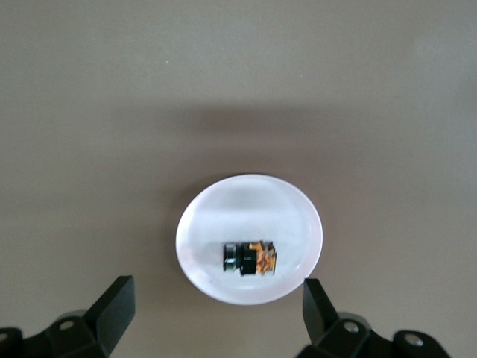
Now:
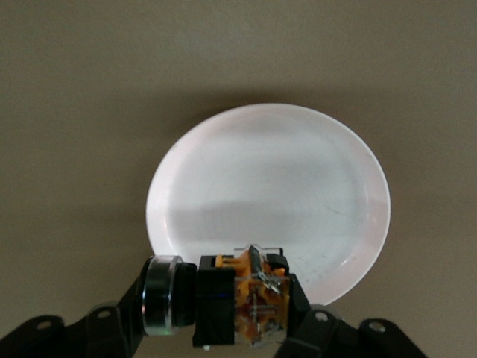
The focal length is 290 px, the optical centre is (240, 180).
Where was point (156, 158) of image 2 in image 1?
[186, 202]
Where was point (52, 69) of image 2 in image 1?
[129, 151]
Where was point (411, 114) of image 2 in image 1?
[334, 180]
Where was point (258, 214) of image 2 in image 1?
[246, 236]
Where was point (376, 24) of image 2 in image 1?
[313, 134]
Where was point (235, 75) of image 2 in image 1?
[235, 157]
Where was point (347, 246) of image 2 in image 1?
[300, 256]
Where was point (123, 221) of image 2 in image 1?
[161, 240]
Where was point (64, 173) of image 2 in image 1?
[127, 210]
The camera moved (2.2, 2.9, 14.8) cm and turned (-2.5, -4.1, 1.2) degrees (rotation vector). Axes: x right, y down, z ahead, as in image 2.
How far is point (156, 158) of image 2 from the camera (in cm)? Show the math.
Match in image 1: (186, 202)
Lens distortion: small
Corrected for the turn = (186, 202) rotated by (2.5, 4.1, -1.2) degrees = (208, 190)
Parallax in x = 208 - 156 = 52 px
Pixels from centre = 208 - 240 = -32 px
Depth = (focal length × move right - pixels from centre × move ahead) / parallax = (290 × 2.2 - (-32) × 14.8) / 52 = (638 - (-473.6)) / 52 = 1111.6 / 52 = 21.4 cm
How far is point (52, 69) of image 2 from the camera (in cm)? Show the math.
Match in image 1: (129, 151)
Lens distortion: small
Corrected for the turn = (129, 151) rotated by (2.5, 4.1, -1.2) degrees = (151, 141)
Parallax in x = 151 - 52 = 99 px
Pixels from centre = 151 - 240 = -89 px
Depth = (focal length × move right - pixels from centre × move ahead) / parallax = (290 × 2.2 - (-89) × 14.8) / 99 = (638 - (-1317.2)) / 99 = 1955.2 / 99 = 19.7 cm
